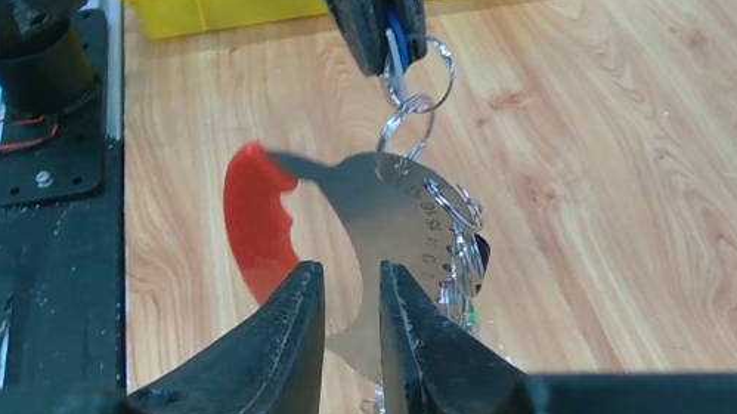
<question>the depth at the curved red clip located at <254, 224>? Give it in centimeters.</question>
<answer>about 22.5 cm</answer>
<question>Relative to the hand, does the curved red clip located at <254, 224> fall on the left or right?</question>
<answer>left</answer>
